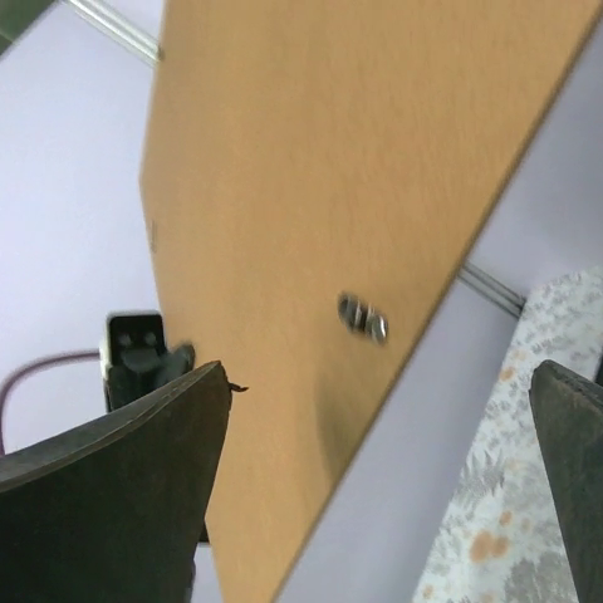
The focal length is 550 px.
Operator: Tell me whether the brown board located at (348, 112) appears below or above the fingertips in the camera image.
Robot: above
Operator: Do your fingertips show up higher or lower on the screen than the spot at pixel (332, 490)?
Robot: higher
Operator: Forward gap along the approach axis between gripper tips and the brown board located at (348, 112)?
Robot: 6.2 cm
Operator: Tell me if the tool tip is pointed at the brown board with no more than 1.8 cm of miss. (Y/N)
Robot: N
